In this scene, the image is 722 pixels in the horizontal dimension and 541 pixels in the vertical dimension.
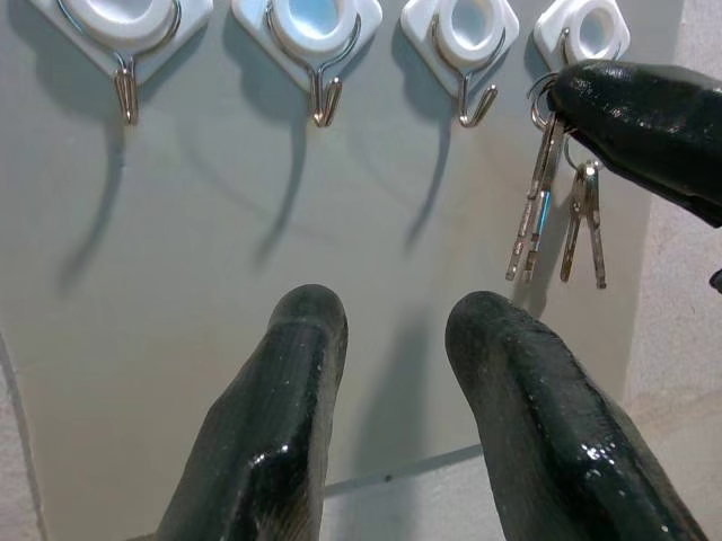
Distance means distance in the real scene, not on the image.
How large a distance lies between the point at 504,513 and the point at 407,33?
0.154 metres

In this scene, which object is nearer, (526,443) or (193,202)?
(526,443)

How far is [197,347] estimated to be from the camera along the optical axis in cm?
16.4

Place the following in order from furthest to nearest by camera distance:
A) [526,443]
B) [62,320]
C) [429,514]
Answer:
[429,514] → [62,320] → [526,443]

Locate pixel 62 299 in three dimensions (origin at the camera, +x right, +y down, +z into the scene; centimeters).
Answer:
(-9.6, 1.0, 14.5)

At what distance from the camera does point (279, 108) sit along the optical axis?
0.509ft

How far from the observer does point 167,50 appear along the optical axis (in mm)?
140

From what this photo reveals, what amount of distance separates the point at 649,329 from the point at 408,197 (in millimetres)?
169

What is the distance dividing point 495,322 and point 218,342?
0.114 m

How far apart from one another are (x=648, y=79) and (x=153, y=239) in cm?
15.5

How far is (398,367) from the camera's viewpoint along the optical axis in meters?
0.197

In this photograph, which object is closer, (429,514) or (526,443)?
(526,443)

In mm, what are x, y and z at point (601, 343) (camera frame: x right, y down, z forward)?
(124, 40, 240)

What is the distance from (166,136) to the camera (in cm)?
14.5

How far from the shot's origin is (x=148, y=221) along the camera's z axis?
0.489ft

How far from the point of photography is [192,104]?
145 mm

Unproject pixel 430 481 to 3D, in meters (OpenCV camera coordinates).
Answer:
(0.032, 0.105, 0.223)

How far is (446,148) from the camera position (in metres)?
0.181

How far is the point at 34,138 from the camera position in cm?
13.3

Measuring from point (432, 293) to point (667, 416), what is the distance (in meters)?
0.199

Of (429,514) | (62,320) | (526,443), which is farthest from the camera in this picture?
(429,514)

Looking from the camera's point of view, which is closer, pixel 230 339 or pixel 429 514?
pixel 230 339
